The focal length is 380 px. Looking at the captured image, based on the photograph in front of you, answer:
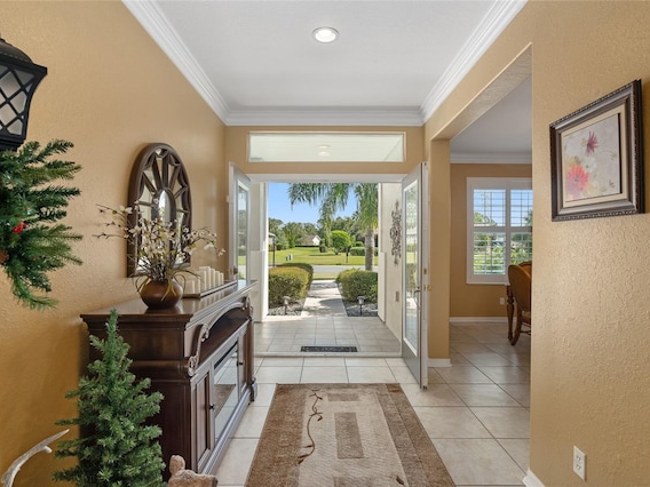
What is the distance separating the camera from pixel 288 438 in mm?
2702

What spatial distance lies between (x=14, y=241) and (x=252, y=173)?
3662 mm

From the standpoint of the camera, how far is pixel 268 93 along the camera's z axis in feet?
12.6

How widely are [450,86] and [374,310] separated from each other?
5.71 m

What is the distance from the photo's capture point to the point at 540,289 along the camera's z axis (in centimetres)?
204

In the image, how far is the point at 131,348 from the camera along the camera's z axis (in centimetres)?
175

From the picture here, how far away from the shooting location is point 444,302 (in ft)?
13.9

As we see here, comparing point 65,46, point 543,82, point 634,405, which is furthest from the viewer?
point 543,82

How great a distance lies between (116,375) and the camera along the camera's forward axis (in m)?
1.44

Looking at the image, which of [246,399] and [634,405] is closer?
[634,405]

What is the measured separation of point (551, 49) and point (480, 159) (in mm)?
4796

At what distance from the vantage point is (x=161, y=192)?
2.58 metres

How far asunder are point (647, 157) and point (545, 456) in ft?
5.17

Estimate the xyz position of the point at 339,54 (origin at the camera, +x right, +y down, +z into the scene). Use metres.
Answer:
(0.11, -1.50, 3.01)

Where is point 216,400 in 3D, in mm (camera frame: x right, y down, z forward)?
(-652, 949, 2297)

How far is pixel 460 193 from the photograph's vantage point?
21.4ft

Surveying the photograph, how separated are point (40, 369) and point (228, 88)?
2986 mm

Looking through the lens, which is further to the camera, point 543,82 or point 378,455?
point 378,455

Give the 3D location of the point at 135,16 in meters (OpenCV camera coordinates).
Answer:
(-1.12, -1.35, 2.26)

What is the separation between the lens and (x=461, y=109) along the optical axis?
3.20 m

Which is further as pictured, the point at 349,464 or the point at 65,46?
the point at 349,464

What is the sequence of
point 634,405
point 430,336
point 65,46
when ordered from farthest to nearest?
point 430,336
point 65,46
point 634,405

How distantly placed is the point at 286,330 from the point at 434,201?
3063 millimetres
